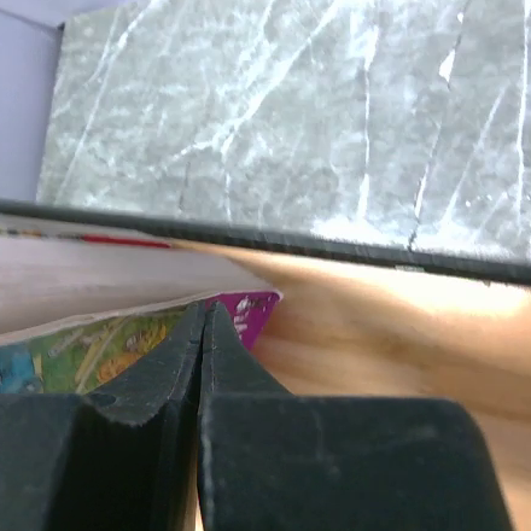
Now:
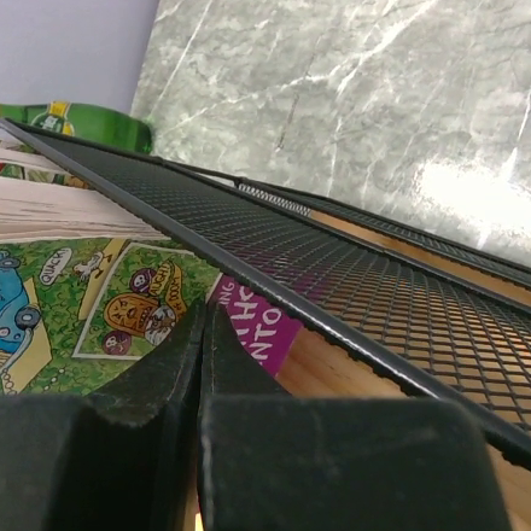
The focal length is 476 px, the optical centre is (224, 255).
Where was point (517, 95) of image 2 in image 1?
[358, 134]
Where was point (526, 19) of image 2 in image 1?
[351, 79]
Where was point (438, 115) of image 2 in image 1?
[304, 158]
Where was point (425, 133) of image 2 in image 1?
[297, 174]
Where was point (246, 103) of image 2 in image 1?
[145, 176]
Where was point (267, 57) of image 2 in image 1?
[157, 134]
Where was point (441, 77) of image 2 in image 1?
[300, 129]
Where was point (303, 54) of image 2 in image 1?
[188, 128]
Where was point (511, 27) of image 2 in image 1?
[341, 85]
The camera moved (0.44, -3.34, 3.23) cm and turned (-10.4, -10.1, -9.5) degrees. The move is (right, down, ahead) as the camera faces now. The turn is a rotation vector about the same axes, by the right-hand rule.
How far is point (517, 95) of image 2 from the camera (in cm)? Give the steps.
Same point in image 1: (358, 134)
Lens distortion: small
With the camera's turn undone = (358, 134) rotated by (10.4, 10.1, 9.5) degrees = (496, 59)
Parallax in y = 59 - 95 = -36 px
Pixels from centre = 59 - 255 = -196 px
Depth = (focal length * move down - pixels from centre * move ahead) / parallax = (476 * (-3.34) - (-196) * 3.23) / (-36) = (-1589.84 - (-633.08)) / (-36) = -956.76 / (-36) = 26.6 cm
